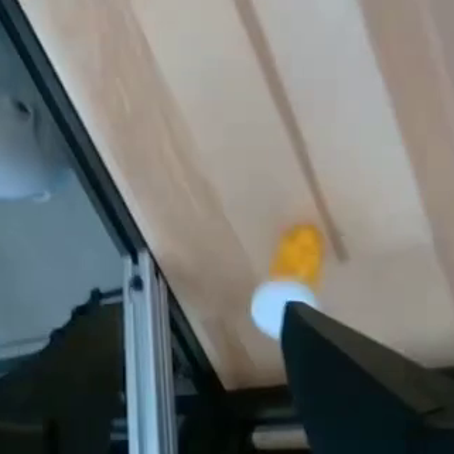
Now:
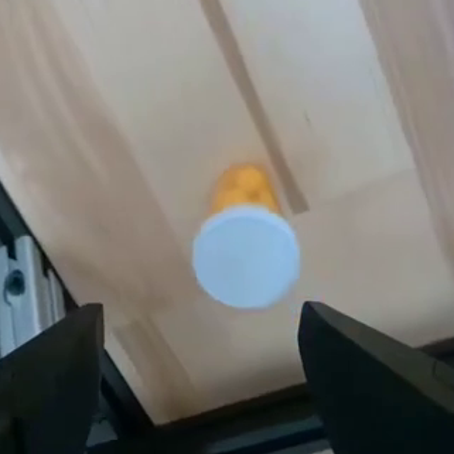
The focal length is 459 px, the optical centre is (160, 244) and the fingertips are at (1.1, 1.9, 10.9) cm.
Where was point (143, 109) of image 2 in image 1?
[234, 177]
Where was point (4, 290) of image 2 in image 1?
[129, 287]
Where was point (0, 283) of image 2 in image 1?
[126, 281]
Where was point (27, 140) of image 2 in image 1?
[153, 191]
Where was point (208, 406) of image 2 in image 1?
[266, 383]
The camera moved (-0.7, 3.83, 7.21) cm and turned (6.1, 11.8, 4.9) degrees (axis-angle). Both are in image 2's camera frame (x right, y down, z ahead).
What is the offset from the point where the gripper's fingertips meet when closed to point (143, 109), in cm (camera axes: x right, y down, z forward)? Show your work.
In image 1: (234, 177)
Lens distortion: small
Without the rotation = (234, 177) rotated by (-6.1, -11.8, -4.9) degrees = (135, 225)
Disparity in y = 225 - 109 = 116 px
Pixels from centre = 225 - 244 = -19 px
Depth = (focal length * move down - pixels from centre * move ahead) / disparity = (459 * 3.83 - (-19) * 7.21) / 116 = (1757.97 - (-136.99)) / 116 = 1894.96 / 116 = 16.3 cm
Right of the camera = (x - centre x) * depth / focal length = (143 - 160) * 16.3 / 459 = -0.6 cm
Down from the camera = (y - centre y) * depth / focal length = (109 - 244) * 16.3 / 459 = -4.8 cm
Offset = (right, down, depth) - fingertips = (-0.6, -4.8, 16.3) - (1.1, 1.9, 10.9) = (-1.7, -6.7, 5.4) cm
Would closing now pinch that exact spot? no
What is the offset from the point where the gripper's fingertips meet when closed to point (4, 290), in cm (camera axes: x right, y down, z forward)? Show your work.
In image 1: (129, 287)
Lens distortion: small
Without the rotation = (129, 287) rotated by (-6.1, -11.8, -4.9) degrees = (36, 346)
Disparity in y = 346 - 290 = 56 px
Pixels from centre = 346 - 244 = 102 px
Depth = (focal length * move down - pixels from centre * move ahead) / disparity = (459 * 3.83 - 102 * 7.21) / 56 = (1757.97 - 735.42) / 56 = 1022.55 / 56 = 18.3 cm
Right of the camera = (x - centre x) * depth / focal length = (4 - 160) * 18.3 / 459 = -6.2 cm
Down from the camera = (y - centre y) * depth / focal length = (290 - 244) * 18.3 / 459 = 1.8 cm
Offset = (right, down, depth) - fingertips = (-6.2, 1.8, 18.3) - (1.1, 1.9, 10.9) = (-7.3, -0.1, 7.4) cm
Would closing now pinch that exact spot? no
